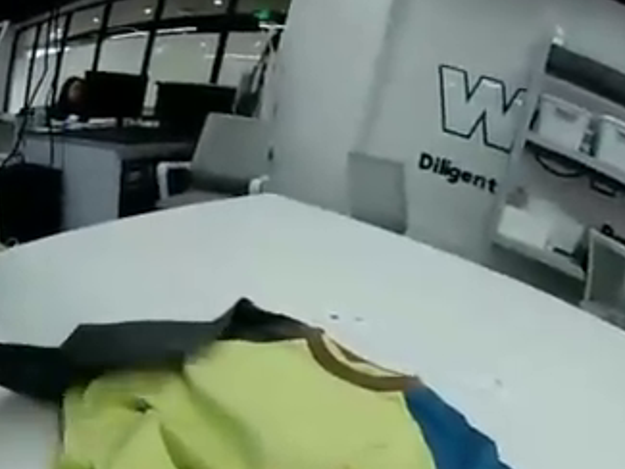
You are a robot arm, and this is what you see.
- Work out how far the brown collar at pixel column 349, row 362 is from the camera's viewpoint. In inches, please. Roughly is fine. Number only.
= 16
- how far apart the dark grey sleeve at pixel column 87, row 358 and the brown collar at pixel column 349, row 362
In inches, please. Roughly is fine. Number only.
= 10
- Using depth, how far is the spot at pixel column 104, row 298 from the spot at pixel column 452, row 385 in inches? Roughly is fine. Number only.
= 16
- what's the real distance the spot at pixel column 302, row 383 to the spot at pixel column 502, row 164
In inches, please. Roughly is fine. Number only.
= 94
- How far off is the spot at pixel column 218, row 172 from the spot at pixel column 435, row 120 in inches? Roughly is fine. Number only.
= 54
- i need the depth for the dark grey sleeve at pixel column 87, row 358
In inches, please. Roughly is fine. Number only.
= 12
